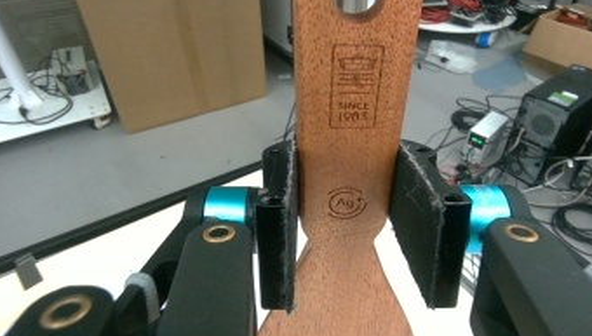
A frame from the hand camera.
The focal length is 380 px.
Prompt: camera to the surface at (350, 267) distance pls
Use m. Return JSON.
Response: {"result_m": 0.109}

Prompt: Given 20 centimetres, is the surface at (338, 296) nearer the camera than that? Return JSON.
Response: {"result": true}

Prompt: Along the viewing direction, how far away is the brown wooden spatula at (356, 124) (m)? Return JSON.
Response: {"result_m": 0.088}

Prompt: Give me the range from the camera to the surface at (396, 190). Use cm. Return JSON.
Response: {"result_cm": 9.7}

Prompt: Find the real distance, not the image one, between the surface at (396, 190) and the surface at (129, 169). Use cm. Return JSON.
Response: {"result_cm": 165.7}

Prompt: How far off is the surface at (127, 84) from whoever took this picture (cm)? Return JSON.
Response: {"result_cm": 165.3}

